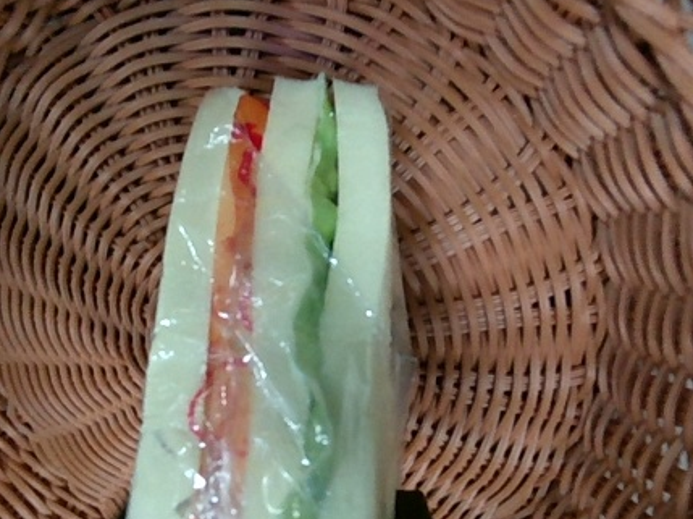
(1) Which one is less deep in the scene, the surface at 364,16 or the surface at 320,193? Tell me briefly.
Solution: The nearer one is the surface at 320,193.
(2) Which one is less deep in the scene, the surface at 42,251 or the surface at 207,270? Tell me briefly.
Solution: The nearer one is the surface at 207,270.
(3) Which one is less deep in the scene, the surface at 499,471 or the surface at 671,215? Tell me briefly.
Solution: The nearer one is the surface at 671,215.
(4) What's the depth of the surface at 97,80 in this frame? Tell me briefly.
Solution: It's about 0.188 m away.
